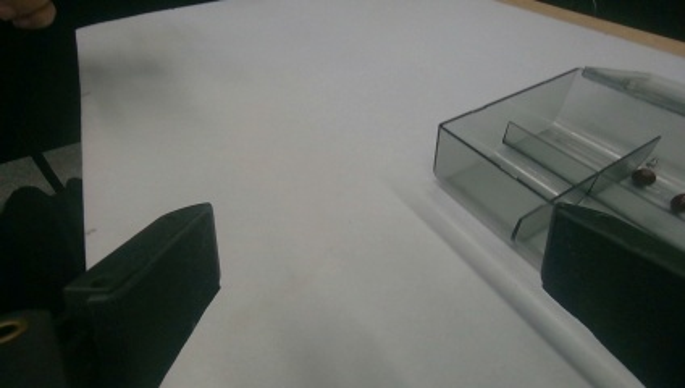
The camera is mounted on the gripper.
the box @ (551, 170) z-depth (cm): 21
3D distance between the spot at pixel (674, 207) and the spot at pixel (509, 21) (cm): 31
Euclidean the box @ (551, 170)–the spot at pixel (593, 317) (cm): 16
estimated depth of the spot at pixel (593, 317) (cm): 8
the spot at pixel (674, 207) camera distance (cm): 19
